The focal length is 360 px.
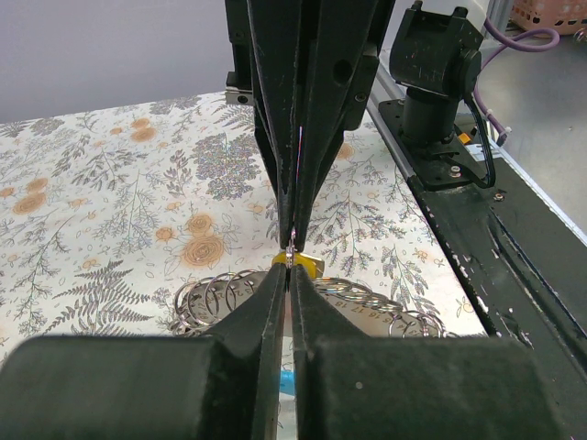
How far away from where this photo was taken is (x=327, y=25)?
0.13m

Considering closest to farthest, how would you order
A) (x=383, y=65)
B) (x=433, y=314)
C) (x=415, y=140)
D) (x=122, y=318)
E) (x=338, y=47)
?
(x=338, y=47) < (x=433, y=314) < (x=122, y=318) < (x=415, y=140) < (x=383, y=65)

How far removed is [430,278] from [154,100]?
584mm

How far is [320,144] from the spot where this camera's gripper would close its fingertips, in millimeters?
54

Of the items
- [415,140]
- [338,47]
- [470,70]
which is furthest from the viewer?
[415,140]

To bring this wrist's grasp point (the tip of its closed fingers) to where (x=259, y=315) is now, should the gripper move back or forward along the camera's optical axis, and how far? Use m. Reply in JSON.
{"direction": "back", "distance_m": 0.059}

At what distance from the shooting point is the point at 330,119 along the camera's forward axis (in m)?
0.15

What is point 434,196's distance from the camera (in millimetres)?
388

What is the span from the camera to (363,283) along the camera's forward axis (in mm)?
322

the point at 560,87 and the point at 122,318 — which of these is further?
the point at 560,87

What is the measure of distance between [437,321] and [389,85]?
0.43 metres

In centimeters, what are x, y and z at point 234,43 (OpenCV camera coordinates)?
(-2.8, -8.3, 16.2)

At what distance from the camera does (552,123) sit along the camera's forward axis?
46.4 centimetres

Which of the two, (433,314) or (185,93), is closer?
(433,314)

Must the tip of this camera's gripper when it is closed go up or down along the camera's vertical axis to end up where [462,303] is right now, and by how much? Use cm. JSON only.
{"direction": "down", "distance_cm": 4.8}

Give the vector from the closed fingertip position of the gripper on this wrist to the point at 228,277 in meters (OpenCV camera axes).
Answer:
(-0.060, 0.032, 0.191)

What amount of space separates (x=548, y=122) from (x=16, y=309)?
65.2 cm

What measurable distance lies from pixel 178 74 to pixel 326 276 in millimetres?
505

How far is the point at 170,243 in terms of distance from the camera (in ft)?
1.25

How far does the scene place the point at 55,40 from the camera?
58.7 centimetres

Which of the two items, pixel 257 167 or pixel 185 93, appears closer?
pixel 257 167

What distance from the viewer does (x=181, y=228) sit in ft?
1.29

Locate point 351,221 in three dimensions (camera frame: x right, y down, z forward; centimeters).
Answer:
(5.9, -0.4, 37.8)

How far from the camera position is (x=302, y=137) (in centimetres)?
14.9

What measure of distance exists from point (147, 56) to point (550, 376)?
2.293 feet

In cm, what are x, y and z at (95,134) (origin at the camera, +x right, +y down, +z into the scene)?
(-31.8, -14.4, 56.3)

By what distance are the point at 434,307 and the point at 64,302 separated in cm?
34.0
